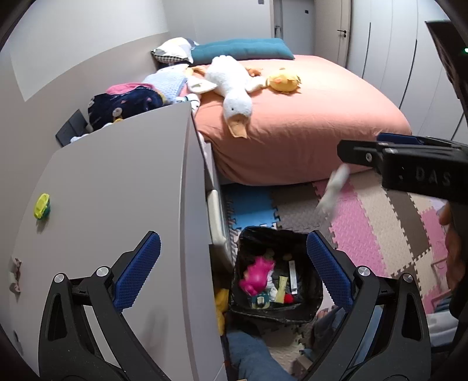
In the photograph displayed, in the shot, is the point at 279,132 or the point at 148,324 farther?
the point at 279,132

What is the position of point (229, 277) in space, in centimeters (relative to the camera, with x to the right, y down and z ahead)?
(-2.4, 42.5, 77.7)

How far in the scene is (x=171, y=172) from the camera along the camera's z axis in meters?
0.23

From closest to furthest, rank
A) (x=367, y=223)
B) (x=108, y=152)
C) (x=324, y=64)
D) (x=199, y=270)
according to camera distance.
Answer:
(x=199, y=270) < (x=108, y=152) < (x=367, y=223) < (x=324, y=64)

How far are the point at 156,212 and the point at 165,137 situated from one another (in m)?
0.15

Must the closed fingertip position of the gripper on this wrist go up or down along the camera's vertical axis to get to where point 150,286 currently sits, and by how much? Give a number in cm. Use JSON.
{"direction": "down", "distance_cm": 6.0}

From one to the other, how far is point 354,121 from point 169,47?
5.659 ft

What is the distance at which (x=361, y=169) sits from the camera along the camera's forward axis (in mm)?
1038

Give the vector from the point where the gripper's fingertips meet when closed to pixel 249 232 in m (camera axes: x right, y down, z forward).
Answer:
(0.060, 0.152, 0.587)

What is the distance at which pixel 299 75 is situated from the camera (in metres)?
1.15

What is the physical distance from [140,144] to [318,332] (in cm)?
86.6

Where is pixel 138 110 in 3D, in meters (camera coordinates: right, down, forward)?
(-0.312, -0.248, 0.484)

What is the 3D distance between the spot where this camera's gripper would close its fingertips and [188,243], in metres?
0.09

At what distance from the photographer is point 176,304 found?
0.427 feet

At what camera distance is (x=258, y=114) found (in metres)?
0.80

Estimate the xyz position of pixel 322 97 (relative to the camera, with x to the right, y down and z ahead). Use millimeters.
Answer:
(527, -542, 913)

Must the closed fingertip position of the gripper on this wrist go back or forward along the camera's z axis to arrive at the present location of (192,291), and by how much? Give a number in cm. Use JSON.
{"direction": "forward", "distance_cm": 3.3}

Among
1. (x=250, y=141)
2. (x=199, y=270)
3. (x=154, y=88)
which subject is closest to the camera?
(x=199, y=270)

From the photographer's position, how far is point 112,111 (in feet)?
1.56

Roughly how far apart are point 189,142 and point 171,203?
0.14 meters

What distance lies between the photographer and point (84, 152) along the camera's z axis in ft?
0.98

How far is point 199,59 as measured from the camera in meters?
1.43

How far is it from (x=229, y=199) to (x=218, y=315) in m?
0.65

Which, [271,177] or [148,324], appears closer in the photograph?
[148,324]

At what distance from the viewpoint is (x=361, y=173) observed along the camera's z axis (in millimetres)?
1099

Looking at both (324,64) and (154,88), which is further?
(324,64)

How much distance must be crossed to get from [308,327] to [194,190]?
81.4 cm
